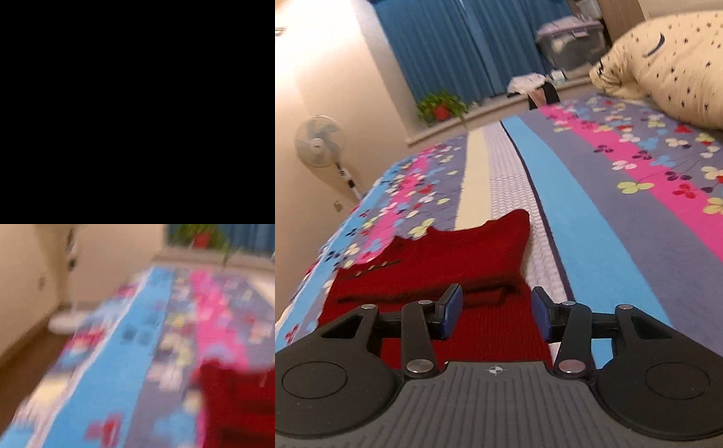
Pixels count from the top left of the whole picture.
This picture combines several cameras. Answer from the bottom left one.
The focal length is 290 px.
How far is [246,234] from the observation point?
240.9 cm

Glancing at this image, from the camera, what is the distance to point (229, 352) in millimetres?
640

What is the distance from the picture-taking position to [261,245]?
2398mm

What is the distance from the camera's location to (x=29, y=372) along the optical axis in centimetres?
152.3

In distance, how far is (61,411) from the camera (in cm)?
42.5

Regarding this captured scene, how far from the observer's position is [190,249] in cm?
216.7

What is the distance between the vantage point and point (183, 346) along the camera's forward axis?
2.181 ft

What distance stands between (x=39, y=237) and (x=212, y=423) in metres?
1.843

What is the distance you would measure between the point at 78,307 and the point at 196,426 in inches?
75.95

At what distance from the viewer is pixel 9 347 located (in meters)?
1.647

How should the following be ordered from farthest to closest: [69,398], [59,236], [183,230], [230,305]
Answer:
[183,230], [59,236], [230,305], [69,398]

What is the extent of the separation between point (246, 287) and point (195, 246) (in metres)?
1.000

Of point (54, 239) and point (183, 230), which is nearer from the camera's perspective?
point (54, 239)

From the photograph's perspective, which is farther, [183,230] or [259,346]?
[183,230]

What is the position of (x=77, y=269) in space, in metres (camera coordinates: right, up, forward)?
(-0.448, 0.505, 2.084)

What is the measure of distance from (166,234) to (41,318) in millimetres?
1180

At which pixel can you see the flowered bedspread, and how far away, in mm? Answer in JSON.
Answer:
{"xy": [117, 373], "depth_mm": 537}

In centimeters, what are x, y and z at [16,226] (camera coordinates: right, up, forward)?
(-74.1, 68.6, 156.2)
